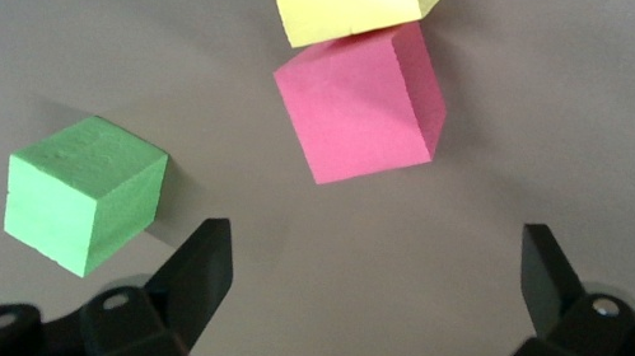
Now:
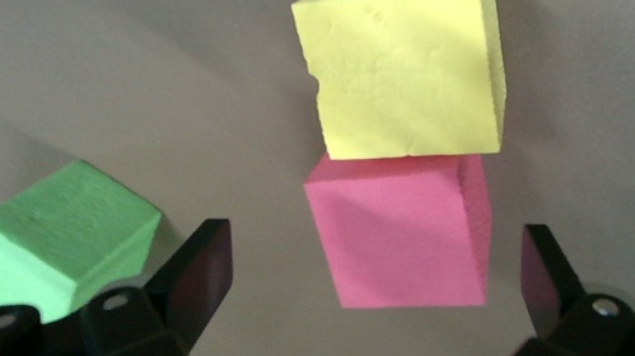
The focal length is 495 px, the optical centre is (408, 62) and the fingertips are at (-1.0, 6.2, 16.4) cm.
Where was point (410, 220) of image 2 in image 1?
[361, 92]
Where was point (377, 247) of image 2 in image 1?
[337, 120]
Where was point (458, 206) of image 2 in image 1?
[397, 72]
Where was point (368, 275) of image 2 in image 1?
[333, 147]
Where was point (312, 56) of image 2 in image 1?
out of view
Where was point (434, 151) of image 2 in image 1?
[372, 26]
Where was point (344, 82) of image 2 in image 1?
out of view
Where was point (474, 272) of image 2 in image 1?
[418, 131]
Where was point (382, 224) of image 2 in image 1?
[339, 98]
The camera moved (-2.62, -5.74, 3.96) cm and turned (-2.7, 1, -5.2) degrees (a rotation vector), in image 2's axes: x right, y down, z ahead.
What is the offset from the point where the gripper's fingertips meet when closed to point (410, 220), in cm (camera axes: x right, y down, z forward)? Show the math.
In image 1: (361, 92)
Lens distortion: small
With the camera's turn undone = (361, 92) rotated by (2.7, -1, 5.2) degrees = (351, 64)
Parallax in y = 64 − 220 = -156 px
Pixels from centre = 64 − 62 = 2 px
Depth = (focal length × move down − pixels from centre × move ahead) ÷ parallax = (495 × (-5.74) − 2 × 3.96) ÷ (-156) = (-2841.3 − 7.92) ÷ (-156) = -2849.22 ÷ (-156) = 18.3 cm
Right of the camera = (x − centre x) × depth ÷ focal length = (410 − 408) × 18.3 ÷ 495 = 0.1 cm
Down from the camera = (y − centre y) × depth ÷ focal length = (220 − 62) × 18.3 ÷ 495 = 5.8 cm
Offset = (right, down, depth) − fingertips = (0.1, 5.8, 18.3) − (-1.0, 6.2, 16.4) = (1.1, -0.4, 1.9) cm
Between the fingers? no
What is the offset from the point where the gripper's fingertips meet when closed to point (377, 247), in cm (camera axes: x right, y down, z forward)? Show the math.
In image 1: (337, 120)
Lens distortion: small
With the camera's turn undone = (337, 120) rotated by (2.7, -1, 5.2) degrees = (325, 90)
Parallax in y = 90 − 247 = -157 px
Pixels from centre = 90 − 62 = 28 px
Depth = (focal length × move down − pixels from centre × move ahead) ÷ parallax = (495 × (-5.74) − 28 × 3.96) ÷ (-157) = (-2841.3 − 110.88) ÷ (-157) = -2952.18 ÷ (-157) = 18.8 cm
Right of the camera = (x − centre x) × depth ÷ focal length = (377 − 408) × 18.8 ÷ 495 = -1.2 cm
Down from the camera = (y − centre y) × depth ÷ focal length = (247 − 62) × 18.8 ÷ 495 = 7.0 cm
Offset = (right, down, depth) − fingertips = (-1.2, 7.0, 18.8) − (-1.0, 6.2, 16.4) = (-0.2, 0.8, 2.4) cm
Between the fingers? no
